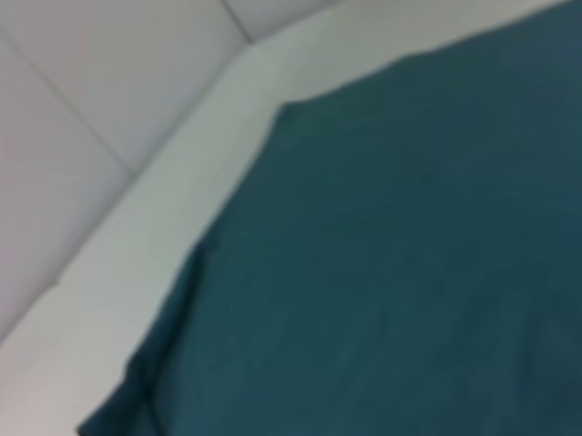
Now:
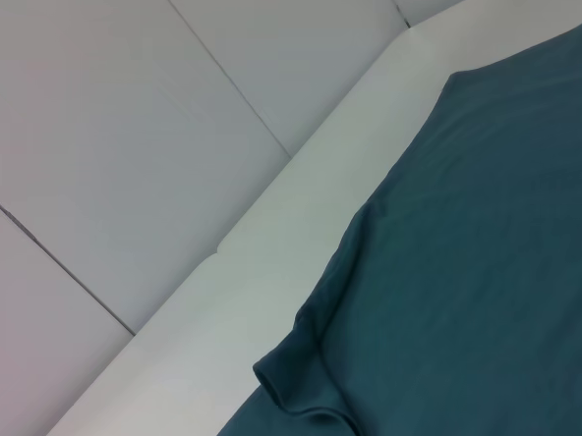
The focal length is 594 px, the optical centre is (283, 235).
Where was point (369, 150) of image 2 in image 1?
[207, 177]
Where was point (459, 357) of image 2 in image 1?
[267, 405]
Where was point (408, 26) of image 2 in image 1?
[250, 41]
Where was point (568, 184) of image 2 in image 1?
[364, 229]
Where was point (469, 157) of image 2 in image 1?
[290, 194]
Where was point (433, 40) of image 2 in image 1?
[268, 62]
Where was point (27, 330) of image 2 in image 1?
out of view
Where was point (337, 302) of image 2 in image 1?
[168, 346]
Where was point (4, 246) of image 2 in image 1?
out of view
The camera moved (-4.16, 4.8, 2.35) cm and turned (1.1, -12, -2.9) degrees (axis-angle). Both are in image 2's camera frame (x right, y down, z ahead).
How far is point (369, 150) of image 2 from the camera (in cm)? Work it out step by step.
In image 1: (207, 177)
Lens distortion: small
With the camera's turn undone = (207, 177) rotated by (-1.1, 12, 2.9) degrees = (335, 188)
Shift in y = 188 - 150 = 38 px
Pixels from centre = 188 - 235 = -47 px
Depth = (focal length * move down - pixels from centre * move ahead) / shift = (594 * 4.8 - (-47) * 2.35) / 38 = (2851.2 - (-110.45)) / 38 = 2961.65 / 38 = 77.9 cm
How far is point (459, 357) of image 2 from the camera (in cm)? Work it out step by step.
In image 1: (267, 405)
Lens distortion: small
With the camera's turn undone = (267, 405) rotated by (-1.1, 12, 2.9) degrees = (384, 422)
Shift in x = 384 - 459 = -75 px
Pixels from centre = 384 - 283 = 101 px
Depth = (focal length * move right - pixels from centre * move ahead) / shift = (594 * (-4.16) - 101 * 2.35) / (-75) = (-2471.04 - 237.35) / (-75) = -2708.39 / (-75) = 36.1 cm
